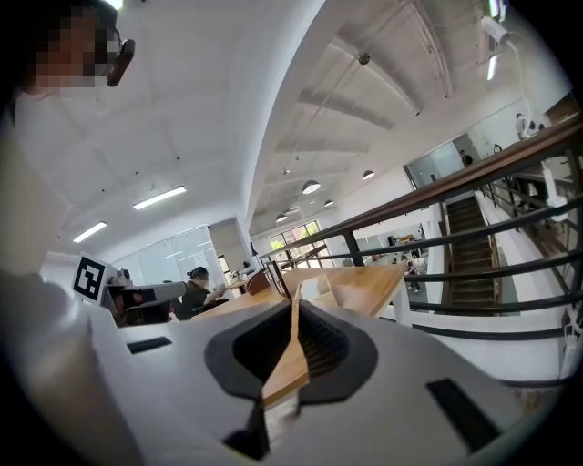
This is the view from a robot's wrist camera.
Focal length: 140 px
Q1. Range to point (348, 271)? Don't use digits.
A1. Sixty-six centimetres.

Q2. What's the camera's distance to point (278, 207)? Don't use digits.
A2. Seven hundred eleven centimetres.

Q3. Check the photo: how much farther is point (317, 111) than point (250, 160)? Don't use digits.
A3. Seventy-two centimetres.

Q4. Quick one: depth of point (218, 170)? Don't use digits.
A4. Three hundred forty-nine centimetres.

Q5. Which one's nearer, point (392, 276) or point (280, 115)?
A5. Point (392, 276).

Q6. If you measured straight from point (218, 170) to point (348, 271) with a ruler, what would you get? Don't use digits.
A6. Four hundred twenty-six centimetres.

Q7. Find the real distance, not the image one, between point (250, 160) and point (280, 115). Don't use digits.
A7. One hundred four centimetres.

